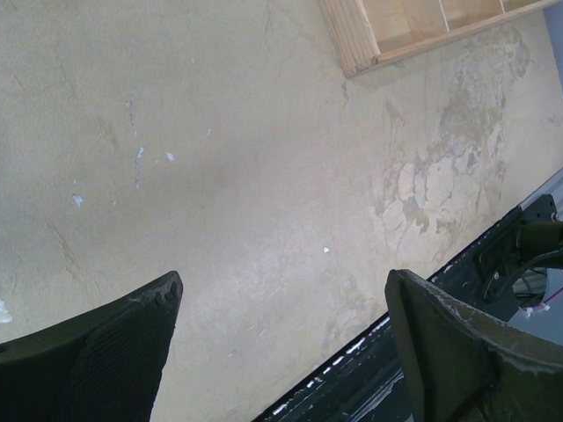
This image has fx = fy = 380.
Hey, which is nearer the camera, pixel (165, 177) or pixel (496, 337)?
Pixel (496, 337)

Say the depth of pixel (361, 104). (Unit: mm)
Around 389 mm

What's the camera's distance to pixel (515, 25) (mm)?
Around 524 mm

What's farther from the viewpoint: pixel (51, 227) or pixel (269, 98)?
Pixel (269, 98)

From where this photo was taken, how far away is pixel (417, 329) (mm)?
Around 119 mm

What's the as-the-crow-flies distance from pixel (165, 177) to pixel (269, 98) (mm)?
Around 116 mm

